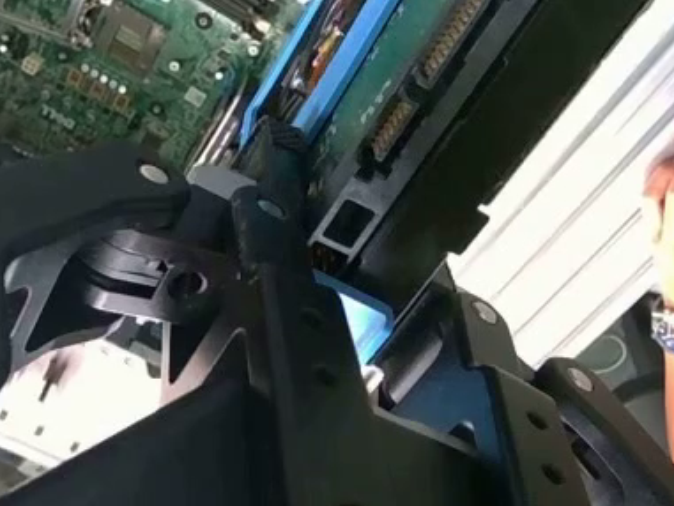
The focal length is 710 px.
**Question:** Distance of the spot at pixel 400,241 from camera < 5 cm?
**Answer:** Nope

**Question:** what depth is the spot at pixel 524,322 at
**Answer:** It's roughly 61.8 cm from the lens.

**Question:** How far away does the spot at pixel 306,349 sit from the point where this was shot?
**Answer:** It's about 8.5 cm away.

